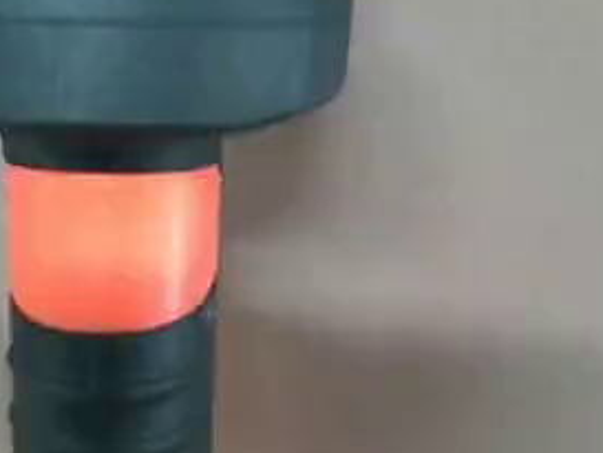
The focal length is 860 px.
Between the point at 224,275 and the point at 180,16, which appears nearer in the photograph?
the point at 180,16

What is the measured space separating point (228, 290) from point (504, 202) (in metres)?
0.065

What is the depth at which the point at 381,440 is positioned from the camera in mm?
194

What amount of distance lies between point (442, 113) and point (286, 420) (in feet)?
0.253

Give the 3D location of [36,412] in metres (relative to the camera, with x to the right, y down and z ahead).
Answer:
(-0.039, 0.028, 0.123)

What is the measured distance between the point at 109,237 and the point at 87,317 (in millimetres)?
12

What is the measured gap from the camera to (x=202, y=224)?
0.415ft

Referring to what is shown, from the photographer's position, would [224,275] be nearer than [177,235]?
No

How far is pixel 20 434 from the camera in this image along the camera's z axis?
0.126 meters

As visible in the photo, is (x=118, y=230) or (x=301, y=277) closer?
(x=118, y=230)

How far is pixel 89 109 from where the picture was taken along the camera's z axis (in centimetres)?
10.3

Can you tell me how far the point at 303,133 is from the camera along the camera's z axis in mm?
193

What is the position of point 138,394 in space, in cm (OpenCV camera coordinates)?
(-2.4, 2.4, 12.2)

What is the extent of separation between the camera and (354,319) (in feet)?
0.636

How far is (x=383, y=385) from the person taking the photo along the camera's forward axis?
19.4 centimetres

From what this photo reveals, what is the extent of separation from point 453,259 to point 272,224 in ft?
0.136

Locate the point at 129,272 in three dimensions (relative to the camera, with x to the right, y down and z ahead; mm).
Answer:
(-24, 7, 119)

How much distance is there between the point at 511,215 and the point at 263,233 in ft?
0.182

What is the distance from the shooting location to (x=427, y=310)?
0.195 m

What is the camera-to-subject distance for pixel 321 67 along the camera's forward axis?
0.379ft

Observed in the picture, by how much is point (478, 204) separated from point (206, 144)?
89 millimetres
